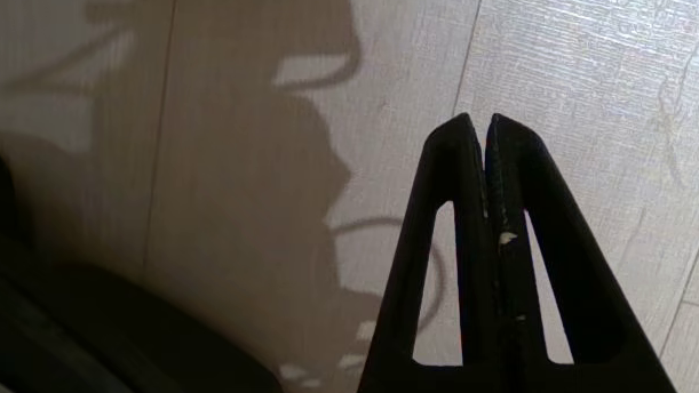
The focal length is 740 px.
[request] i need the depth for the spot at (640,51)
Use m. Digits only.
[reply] 0.483
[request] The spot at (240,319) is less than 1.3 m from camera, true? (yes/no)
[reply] yes
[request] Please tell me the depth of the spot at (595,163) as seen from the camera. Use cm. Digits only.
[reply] 51.8
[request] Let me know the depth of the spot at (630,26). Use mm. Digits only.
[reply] 477
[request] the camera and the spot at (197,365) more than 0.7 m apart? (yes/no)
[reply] no
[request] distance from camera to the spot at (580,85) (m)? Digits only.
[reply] 0.498
